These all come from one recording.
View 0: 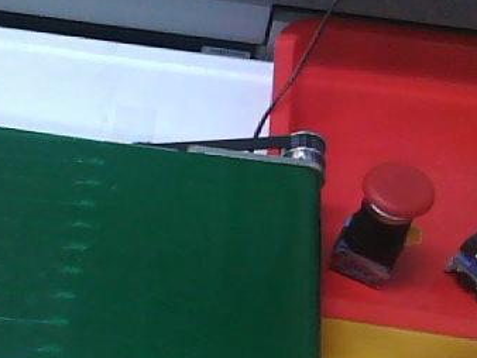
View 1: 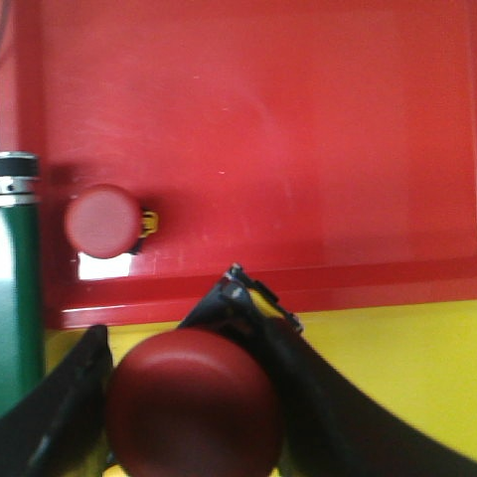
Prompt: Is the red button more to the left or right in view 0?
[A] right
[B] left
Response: [A] right

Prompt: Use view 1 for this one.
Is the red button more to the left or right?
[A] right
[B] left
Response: [B] left

